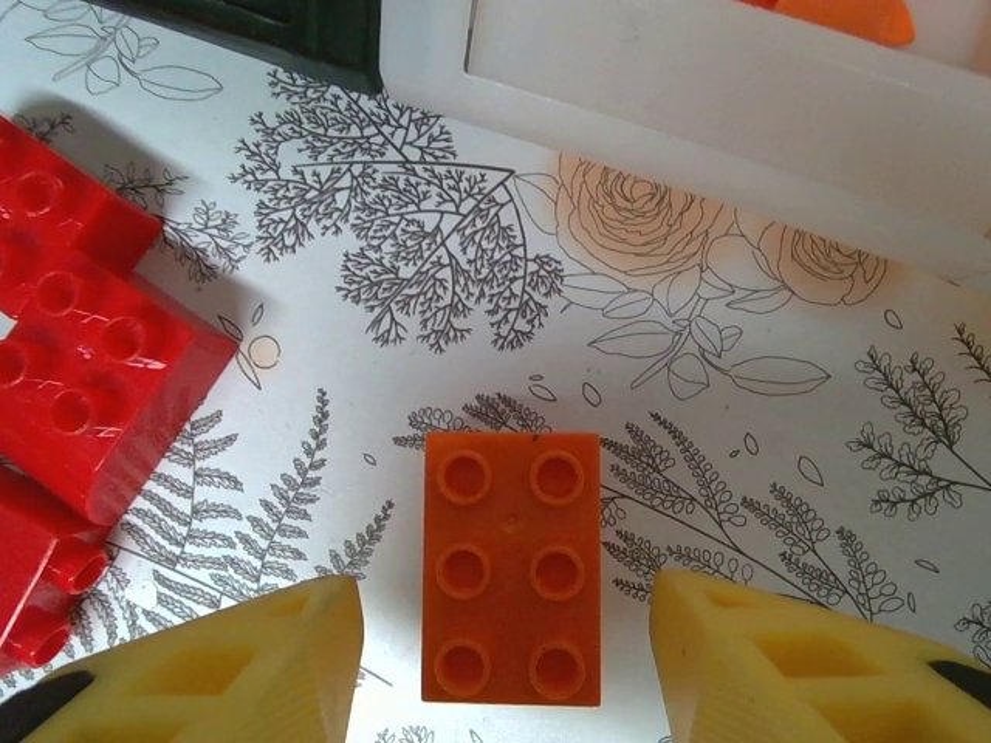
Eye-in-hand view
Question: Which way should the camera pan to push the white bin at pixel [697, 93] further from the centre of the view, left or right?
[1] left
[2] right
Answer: [1] left

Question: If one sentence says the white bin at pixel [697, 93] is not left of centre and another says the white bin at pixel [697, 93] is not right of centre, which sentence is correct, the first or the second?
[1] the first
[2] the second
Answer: [1] the first

